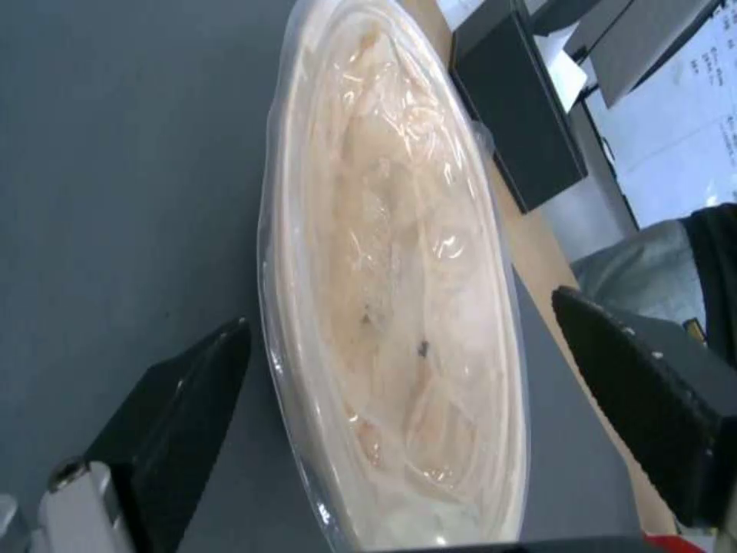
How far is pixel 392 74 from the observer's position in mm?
193

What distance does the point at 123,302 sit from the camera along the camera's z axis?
119 mm

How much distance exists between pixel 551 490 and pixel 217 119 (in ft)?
1.090

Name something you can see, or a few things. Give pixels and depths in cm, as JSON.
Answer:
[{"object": "bowl", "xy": [391, 307], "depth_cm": 18.4}]

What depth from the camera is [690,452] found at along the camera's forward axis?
72 millimetres

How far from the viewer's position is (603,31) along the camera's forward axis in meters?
1.404

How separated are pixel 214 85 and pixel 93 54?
0.159 feet

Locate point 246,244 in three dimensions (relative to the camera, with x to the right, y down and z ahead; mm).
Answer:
(-52, -12, 162)

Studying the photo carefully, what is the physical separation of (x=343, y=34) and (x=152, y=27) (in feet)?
0.266

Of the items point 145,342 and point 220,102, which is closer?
point 145,342

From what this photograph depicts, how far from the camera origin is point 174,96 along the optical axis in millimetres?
156

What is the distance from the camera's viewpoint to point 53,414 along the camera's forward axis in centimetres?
9.9

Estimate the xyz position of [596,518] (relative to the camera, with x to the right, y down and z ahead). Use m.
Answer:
(0.240, 0.185, 0.389)

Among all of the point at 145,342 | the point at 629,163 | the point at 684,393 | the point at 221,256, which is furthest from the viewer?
the point at 629,163

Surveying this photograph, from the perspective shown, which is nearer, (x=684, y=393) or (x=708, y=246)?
(x=684, y=393)

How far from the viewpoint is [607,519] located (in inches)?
16.41

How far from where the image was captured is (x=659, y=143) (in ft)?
7.190
